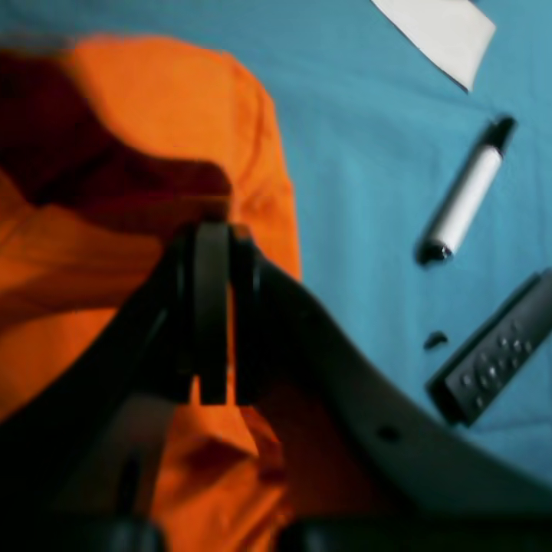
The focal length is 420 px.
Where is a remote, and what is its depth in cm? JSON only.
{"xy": [483, 365], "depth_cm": 29.0}
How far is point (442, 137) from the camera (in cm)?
32.0
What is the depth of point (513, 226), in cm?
34.3
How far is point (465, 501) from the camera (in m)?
0.045
